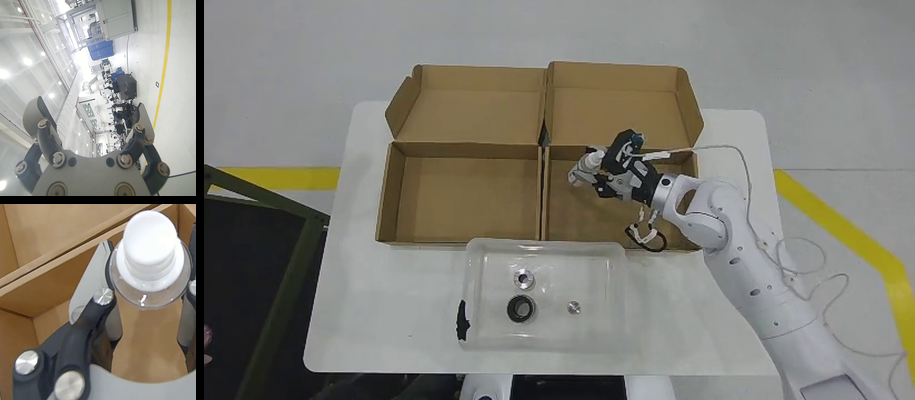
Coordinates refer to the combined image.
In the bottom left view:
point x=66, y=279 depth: 0.246 meters.
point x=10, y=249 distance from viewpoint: 0.323 meters.
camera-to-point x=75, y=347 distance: 0.080 meters.
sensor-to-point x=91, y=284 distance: 0.107 meters.
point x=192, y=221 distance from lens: 0.189 meters.
